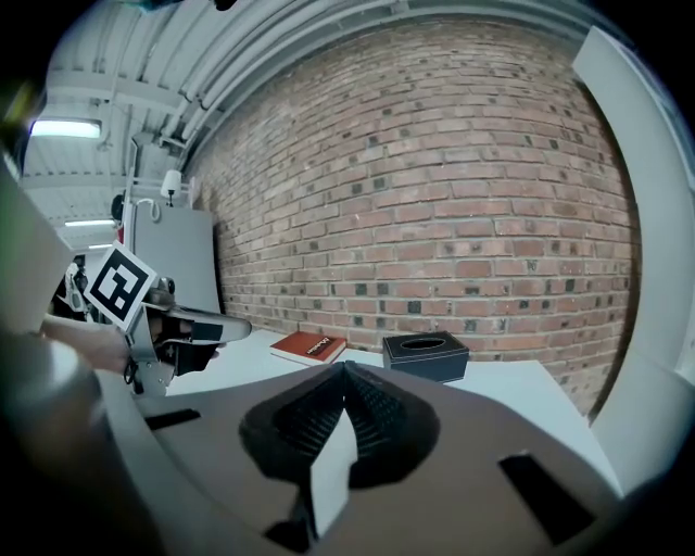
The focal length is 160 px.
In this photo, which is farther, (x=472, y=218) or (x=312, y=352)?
(x=312, y=352)

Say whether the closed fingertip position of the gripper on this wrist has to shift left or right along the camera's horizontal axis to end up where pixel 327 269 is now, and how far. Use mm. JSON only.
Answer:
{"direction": "left", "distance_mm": 65}

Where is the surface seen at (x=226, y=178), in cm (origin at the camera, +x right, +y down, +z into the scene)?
(-83.3, -69.7, 87.7)

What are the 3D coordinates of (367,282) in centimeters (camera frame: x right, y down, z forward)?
(6.9, 1.3, 54.1)

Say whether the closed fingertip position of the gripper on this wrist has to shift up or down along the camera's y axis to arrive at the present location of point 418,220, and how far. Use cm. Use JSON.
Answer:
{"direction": "up", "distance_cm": 22.7}

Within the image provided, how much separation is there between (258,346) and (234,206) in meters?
0.833

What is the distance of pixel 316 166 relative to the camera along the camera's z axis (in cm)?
57.3

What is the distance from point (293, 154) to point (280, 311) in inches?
28.59

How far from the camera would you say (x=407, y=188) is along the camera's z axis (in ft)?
1.471

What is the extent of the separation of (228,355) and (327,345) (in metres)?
0.405

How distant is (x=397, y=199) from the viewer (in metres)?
0.467

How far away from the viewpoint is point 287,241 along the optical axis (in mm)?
673

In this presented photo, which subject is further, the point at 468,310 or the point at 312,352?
the point at 312,352

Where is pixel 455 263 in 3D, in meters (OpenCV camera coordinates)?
(0.312, -0.045, 0.419)

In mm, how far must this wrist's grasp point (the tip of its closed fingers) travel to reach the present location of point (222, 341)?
139

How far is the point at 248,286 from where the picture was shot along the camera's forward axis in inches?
32.97

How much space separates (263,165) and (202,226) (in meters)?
0.540

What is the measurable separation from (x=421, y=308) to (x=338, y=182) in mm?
518

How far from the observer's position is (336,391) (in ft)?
0.316

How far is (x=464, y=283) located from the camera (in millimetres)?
413

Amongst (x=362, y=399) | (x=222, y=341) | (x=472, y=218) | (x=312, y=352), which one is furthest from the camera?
(x=312, y=352)

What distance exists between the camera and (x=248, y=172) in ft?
2.501

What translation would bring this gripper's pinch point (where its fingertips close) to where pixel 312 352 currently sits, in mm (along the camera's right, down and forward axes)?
(-107, 190, 403)

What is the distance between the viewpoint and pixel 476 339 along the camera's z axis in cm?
40.6

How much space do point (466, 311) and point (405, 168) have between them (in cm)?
47.2

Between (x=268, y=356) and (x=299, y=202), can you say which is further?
(x=299, y=202)

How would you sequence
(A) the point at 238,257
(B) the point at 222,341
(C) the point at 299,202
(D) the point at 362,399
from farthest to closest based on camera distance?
(A) the point at 238,257 > (C) the point at 299,202 > (B) the point at 222,341 > (D) the point at 362,399
